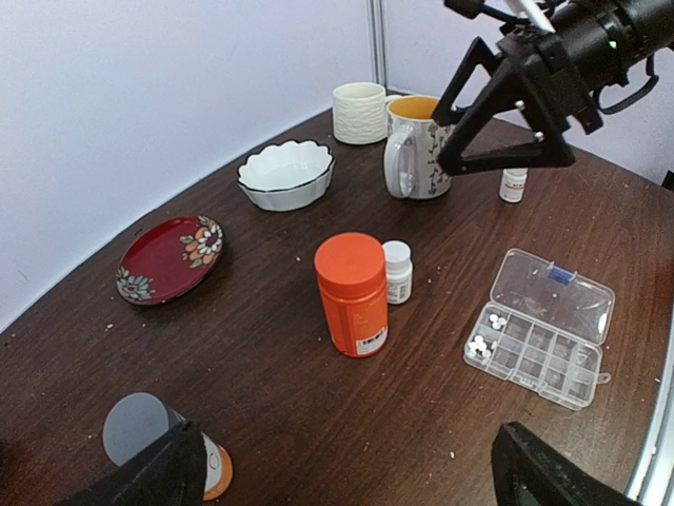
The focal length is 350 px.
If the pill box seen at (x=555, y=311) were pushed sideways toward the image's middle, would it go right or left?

left

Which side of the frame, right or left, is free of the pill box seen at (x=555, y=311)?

left

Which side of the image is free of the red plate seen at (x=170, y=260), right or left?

right

